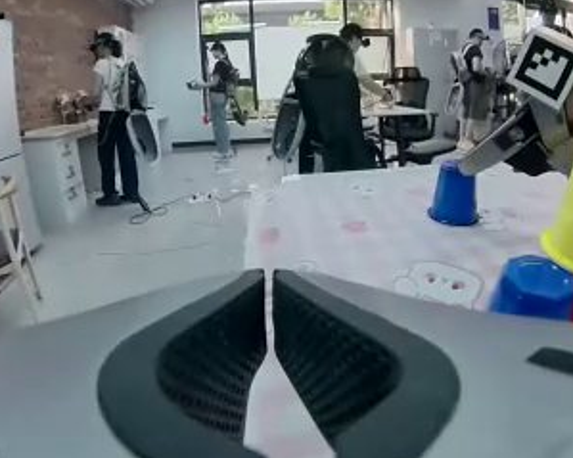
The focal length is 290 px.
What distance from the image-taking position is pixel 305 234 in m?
0.382

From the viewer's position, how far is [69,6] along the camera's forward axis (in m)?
2.036

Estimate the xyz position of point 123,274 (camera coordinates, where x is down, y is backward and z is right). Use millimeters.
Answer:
(301, -1565, -901)

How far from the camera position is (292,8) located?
140.63 inches

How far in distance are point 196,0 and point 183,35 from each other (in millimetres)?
607

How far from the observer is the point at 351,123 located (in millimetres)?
978

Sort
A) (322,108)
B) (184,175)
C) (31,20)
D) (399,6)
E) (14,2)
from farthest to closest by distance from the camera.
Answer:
(399,6)
(184,175)
(31,20)
(14,2)
(322,108)

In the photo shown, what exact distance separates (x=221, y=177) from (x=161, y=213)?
3.167ft

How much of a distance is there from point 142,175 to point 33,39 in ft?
6.187

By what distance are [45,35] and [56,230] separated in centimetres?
190.7

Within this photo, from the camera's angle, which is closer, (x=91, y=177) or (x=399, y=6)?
(x=91, y=177)

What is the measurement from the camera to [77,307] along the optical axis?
1.294 m

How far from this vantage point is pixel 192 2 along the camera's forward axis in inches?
134.92

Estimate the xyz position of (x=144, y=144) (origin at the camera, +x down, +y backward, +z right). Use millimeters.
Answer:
(-644, -2173, -1177)

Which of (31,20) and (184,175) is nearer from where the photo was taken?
(31,20)

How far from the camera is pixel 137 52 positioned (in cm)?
333.5

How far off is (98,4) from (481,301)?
4.459 m

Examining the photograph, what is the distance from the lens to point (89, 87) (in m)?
2.748

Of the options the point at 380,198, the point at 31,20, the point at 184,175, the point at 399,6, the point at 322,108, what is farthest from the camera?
the point at 399,6

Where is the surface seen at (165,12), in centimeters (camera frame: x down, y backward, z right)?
(-329.0, -345.5, -193.0)

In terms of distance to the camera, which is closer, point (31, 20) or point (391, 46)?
point (31, 20)

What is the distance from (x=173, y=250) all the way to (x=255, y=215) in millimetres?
1504

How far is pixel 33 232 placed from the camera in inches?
62.71
